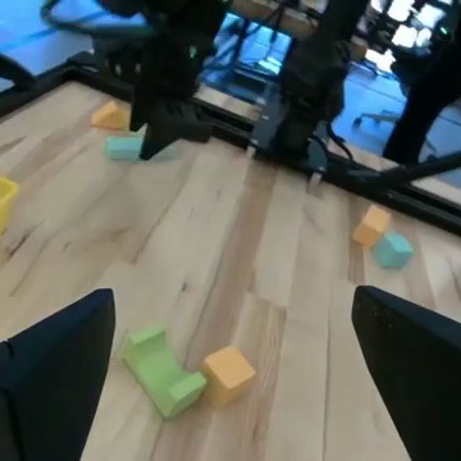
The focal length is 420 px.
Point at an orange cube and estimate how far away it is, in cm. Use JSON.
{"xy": [229, 369], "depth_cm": 30.7}
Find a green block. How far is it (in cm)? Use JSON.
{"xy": [164, 372], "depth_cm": 30.6}
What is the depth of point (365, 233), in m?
0.535
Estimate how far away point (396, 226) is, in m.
0.604
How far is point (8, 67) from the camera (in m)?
0.549
